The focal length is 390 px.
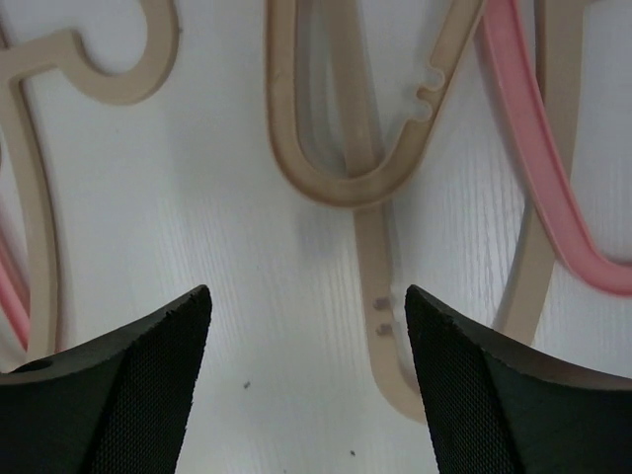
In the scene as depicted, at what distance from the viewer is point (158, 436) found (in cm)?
9.8

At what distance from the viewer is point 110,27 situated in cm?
22.0

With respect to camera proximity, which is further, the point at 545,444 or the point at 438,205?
the point at 438,205

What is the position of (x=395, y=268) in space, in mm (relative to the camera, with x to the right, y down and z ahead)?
(44, 15, 212)

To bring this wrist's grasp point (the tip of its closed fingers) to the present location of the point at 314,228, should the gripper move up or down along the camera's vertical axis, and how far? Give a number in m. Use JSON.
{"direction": "up", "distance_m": 0.027}

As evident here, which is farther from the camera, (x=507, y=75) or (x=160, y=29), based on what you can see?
(x=160, y=29)

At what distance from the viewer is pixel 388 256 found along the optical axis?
0.21m

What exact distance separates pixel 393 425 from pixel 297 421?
6.1 cm

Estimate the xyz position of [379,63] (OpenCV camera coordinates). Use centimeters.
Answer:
(3.2, -8.8, 19.2)

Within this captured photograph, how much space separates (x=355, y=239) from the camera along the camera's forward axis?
214 millimetres

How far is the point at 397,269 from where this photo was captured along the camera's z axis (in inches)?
8.35

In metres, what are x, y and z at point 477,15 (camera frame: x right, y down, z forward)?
(0.073, -0.101, 0.173)

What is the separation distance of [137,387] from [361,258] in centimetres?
14.6

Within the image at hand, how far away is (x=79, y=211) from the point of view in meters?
0.25

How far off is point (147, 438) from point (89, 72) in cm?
21.9

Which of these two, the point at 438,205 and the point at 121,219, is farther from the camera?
the point at 121,219

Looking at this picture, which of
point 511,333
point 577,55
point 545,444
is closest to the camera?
point 545,444

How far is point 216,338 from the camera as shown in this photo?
0.816 ft

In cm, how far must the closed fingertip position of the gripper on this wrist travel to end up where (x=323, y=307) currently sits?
8.1

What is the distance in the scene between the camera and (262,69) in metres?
0.21

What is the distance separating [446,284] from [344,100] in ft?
0.37

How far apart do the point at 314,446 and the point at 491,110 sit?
22.5 cm

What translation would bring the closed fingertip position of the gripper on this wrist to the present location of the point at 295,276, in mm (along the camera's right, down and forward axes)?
(-8, 1, 78)

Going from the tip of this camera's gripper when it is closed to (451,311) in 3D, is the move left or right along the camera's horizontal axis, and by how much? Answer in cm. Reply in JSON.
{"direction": "right", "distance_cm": 4.4}

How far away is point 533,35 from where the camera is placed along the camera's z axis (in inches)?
6.87

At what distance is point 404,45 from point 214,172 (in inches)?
4.80

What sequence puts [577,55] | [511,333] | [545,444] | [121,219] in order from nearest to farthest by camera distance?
1. [545,444]
2. [577,55]
3. [511,333]
4. [121,219]
